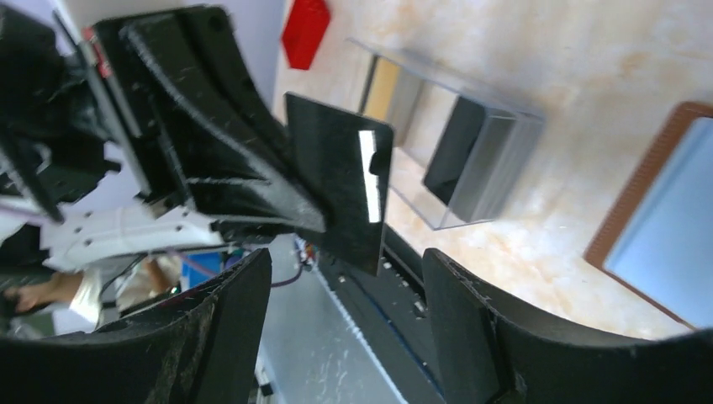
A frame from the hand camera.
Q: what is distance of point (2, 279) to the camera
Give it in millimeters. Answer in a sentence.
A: Along the camera's viewing axis, point (2, 279) is 396 mm out.
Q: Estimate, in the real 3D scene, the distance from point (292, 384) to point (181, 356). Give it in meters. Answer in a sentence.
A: In the real scene, point (292, 384) and point (181, 356) are separated by 0.705 m, point to point.
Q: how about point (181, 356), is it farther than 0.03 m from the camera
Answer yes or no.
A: yes
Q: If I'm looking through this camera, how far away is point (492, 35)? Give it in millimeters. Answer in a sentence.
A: From the lens, point (492, 35) is about 285 mm away.
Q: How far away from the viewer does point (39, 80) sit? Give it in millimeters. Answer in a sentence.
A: Along the camera's viewing axis, point (39, 80) is 193 mm out.
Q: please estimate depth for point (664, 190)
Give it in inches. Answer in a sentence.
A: Point (664, 190) has a depth from the camera of 7.5 in.
